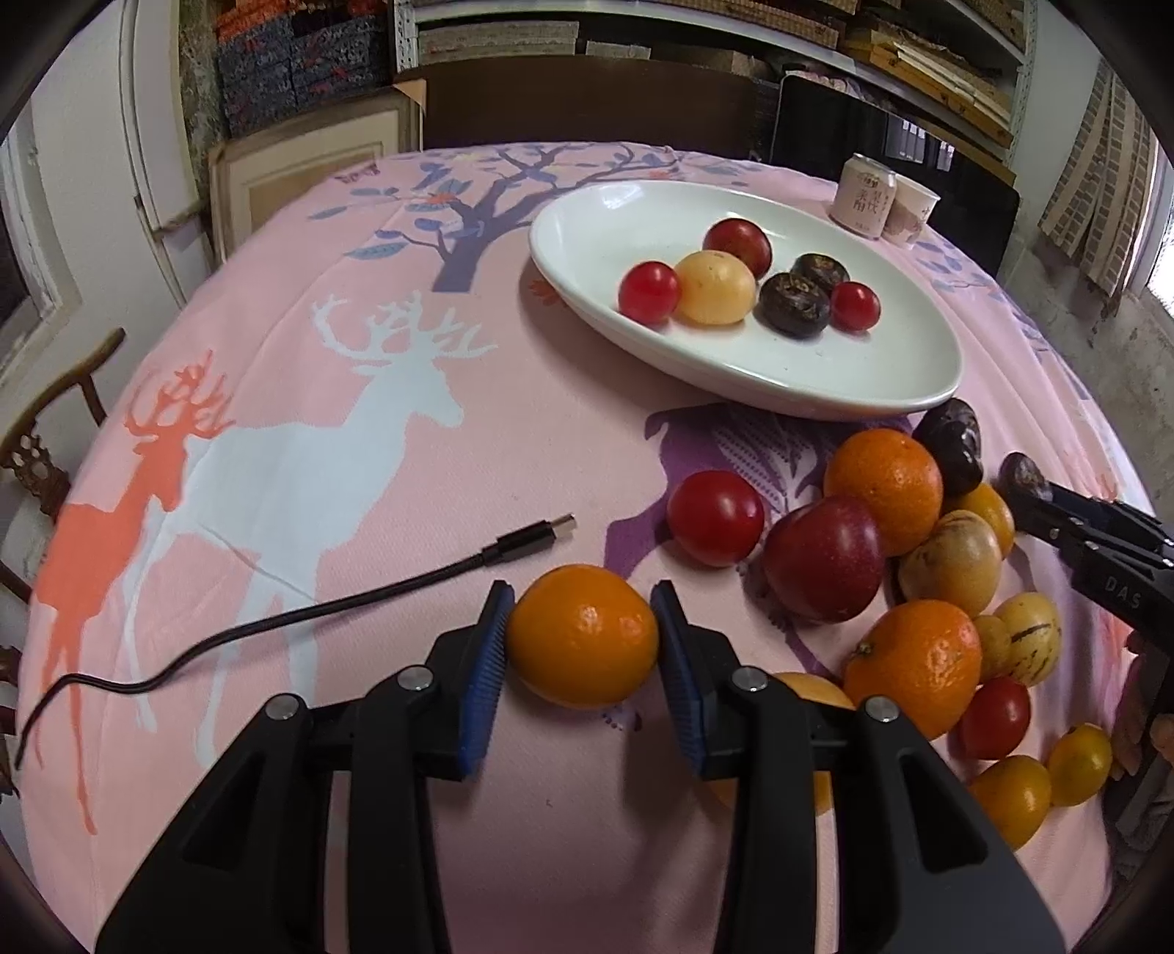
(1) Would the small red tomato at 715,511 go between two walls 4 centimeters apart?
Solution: yes
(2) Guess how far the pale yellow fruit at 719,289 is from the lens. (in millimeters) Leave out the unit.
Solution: 189
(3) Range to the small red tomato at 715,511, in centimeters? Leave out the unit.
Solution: 12.8
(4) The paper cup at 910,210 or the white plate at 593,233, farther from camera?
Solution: paper cup
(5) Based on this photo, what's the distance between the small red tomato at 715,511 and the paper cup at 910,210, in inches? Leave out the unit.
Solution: 20.1
